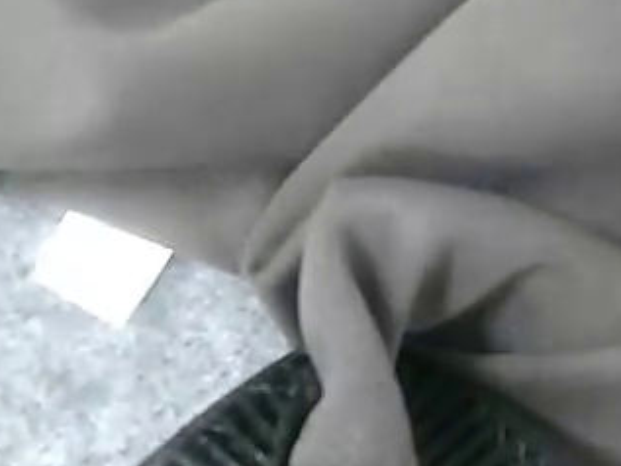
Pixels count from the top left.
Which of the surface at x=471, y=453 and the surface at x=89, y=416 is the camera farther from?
Comparing how far the surface at x=471, y=453 and the surface at x=89, y=416 are from the camera, the farther is the surface at x=89, y=416.
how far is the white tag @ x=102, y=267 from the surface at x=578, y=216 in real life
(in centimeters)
As the crow flies, the surface at x=578, y=216 to the white tag @ x=102, y=267 is 6.6cm.
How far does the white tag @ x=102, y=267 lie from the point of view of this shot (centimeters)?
Measured from the camera, the white tag @ x=102, y=267 is 12.7cm away.
